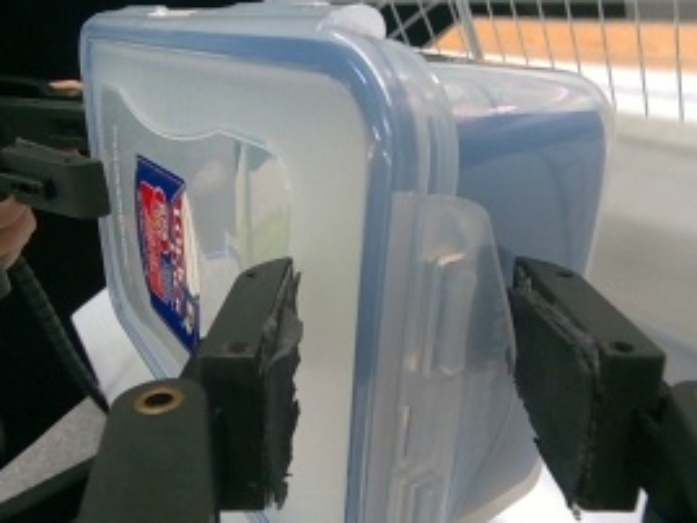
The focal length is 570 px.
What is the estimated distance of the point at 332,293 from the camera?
9.8 centimetres

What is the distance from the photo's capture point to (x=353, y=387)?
0.097 meters

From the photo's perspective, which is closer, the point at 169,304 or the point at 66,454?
the point at 169,304

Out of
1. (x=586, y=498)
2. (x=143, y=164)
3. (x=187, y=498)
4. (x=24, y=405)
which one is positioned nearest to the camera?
(x=187, y=498)

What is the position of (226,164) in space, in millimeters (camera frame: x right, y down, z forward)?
(-33, -26, 153)

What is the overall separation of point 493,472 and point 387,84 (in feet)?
0.336

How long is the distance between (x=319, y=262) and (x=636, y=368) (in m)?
0.054

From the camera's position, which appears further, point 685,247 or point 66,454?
point 66,454

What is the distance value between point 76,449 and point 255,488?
1.453 m

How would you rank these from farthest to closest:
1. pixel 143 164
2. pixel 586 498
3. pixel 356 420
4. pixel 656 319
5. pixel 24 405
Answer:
1. pixel 24 405
2. pixel 656 319
3. pixel 143 164
4. pixel 356 420
5. pixel 586 498

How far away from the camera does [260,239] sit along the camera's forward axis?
0.446ft

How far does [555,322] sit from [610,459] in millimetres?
21

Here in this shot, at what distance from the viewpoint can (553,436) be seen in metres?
0.083

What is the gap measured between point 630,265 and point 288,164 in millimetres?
276

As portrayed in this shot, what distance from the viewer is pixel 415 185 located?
0.281 feet

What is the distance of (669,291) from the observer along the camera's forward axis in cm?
30.1

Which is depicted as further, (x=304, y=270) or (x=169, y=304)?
(x=169, y=304)

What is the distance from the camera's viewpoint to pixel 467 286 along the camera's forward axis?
0.318 feet

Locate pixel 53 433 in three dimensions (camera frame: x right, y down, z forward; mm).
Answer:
(-728, 426, 1386)

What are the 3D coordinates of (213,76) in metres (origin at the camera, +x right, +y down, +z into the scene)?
(-0.035, -0.048, 0.147)

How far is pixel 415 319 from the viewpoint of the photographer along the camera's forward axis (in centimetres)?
9.3

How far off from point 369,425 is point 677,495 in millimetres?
47

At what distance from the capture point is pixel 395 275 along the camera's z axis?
3.50 inches
